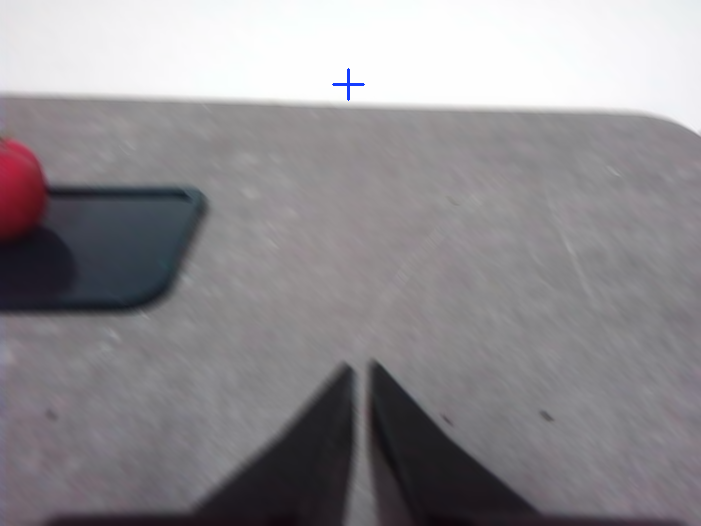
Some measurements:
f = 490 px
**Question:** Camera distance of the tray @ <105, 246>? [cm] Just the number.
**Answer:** 36.1

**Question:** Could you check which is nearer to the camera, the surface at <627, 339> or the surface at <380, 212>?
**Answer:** surface at <627, 339>

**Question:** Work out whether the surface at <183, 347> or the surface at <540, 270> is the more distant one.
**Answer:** surface at <540, 270>

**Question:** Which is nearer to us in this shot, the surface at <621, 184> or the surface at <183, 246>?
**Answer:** surface at <183, 246>

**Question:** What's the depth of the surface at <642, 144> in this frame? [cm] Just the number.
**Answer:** 60.9

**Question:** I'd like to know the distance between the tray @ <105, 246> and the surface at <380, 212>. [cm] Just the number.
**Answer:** 21.8

